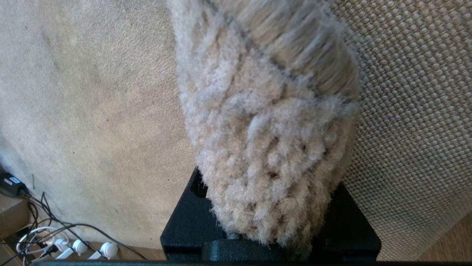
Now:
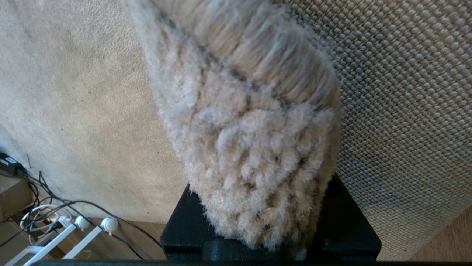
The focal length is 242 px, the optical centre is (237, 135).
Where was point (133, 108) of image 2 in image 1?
[149, 137]
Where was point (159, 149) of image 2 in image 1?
[170, 176]
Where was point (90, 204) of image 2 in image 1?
[91, 228]
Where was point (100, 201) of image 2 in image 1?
[101, 225]
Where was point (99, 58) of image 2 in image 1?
[121, 91]
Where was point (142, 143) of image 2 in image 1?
[153, 169]
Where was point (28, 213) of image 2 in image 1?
[26, 236]
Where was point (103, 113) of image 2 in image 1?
[118, 140]
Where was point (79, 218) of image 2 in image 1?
[77, 241]
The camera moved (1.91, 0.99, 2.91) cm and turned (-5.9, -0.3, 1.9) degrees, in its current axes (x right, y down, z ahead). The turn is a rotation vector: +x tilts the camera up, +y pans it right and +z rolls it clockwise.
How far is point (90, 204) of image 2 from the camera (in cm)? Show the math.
In image 1: (91, 228)
Lens distortion: small
With the camera's turn undone = (91, 228) rotated by (5.9, 0.3, -1.9) degrees = (100, 205)
Disparity in x = 100 - 90 = 10 px
Pixels from centre = 100 - 237 = -137 px
Depth = (focal length * move right - pixels from centre * move ahead) / disparity = (242 * 1.91 - (-137) * 2.91) / 10 = (462.22 - (-398.67)) / 10 = 860.89 / 10 = 86.1 cm
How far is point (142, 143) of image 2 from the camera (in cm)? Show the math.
In image 1: (153, 169)
Lens distortion: small
With the camera's turn undone = (153, 169) rotated by (5.9, 0.3, -1.9) degrees = (156, 147)
Disparity in x = 156 - 142 = 14 px
Pixels from centre = 156 - 237 = -81 px
Depth = (focal length * move right - pixels from centre * move ahead) / disparity = (242 * 1.91 - (-81) * 2.91) / 14 = (462.22 - (-235.71)) / 14 = 697.93 / 14 = 49.9 cm
